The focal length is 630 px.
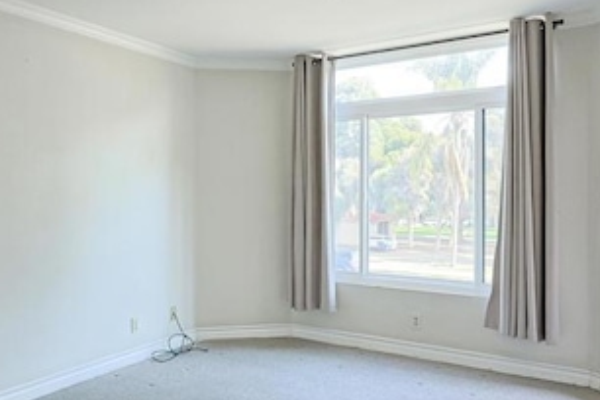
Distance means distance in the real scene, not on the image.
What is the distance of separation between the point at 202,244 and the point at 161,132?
1.06 meters

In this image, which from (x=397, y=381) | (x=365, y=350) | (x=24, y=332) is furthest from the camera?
(x=365, y=350)

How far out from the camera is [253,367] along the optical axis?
15.2 feet

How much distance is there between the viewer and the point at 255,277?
557 cm

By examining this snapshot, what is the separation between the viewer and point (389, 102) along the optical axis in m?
5.37

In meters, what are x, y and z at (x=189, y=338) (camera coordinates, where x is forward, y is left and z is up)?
(5.24, 0.94, -1.17)

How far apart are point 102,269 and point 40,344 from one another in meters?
0.73

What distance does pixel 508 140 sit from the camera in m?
4.70

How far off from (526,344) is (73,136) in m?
3.49

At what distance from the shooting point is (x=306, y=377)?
14.7 feet

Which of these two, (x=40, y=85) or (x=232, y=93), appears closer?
(x=40, y=85)

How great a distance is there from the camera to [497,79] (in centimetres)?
497

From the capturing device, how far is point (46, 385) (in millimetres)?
3817

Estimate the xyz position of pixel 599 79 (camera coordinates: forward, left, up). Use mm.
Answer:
(4545, -1890, 784)

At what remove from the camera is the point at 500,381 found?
4651 millimetres

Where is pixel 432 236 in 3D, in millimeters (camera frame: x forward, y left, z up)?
(5259, -1003, -286)

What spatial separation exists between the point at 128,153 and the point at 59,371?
5.42 ft

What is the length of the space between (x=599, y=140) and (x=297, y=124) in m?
2.13

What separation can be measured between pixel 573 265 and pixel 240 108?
9.09 feet

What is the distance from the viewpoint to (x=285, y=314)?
5.66 m

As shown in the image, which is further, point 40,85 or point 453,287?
point 453,287

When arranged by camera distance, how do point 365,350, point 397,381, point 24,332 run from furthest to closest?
point 365,350 > point 397,381 > point 24,332

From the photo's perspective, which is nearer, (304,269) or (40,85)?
(40,85)
